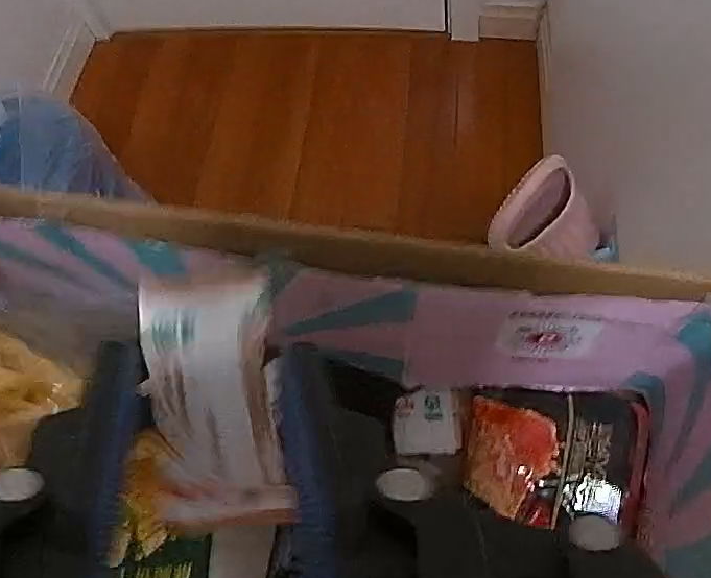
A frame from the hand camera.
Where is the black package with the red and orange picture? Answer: Inside the patterned box
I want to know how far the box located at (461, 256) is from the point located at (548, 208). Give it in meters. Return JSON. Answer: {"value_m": 0.479}
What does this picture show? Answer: A gripper holds a blurry, mostly white packet over an open pink and teal patterned box of packaged goods, with a wooden floor behind it.
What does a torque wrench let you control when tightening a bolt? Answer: How much twisting force is applied
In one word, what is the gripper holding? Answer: Packet
